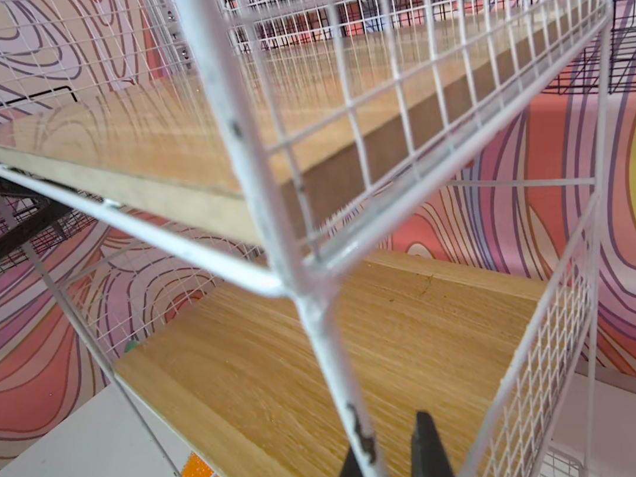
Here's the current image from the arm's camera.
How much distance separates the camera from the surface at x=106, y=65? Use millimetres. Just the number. 728
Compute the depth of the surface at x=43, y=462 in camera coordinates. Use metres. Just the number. 0.657
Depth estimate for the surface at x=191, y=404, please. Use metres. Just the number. 0.278
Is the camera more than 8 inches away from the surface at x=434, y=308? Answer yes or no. Yes.
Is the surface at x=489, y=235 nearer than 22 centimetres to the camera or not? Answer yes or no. No.
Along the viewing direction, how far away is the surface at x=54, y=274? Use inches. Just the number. 29.2
